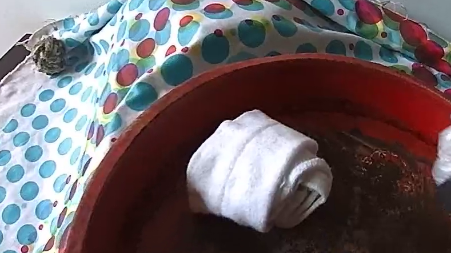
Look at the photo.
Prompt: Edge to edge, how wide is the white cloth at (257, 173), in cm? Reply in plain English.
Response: I'd put it at 6.9 cm.

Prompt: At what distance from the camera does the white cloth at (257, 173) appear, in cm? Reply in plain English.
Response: It's 16.2 cm away.

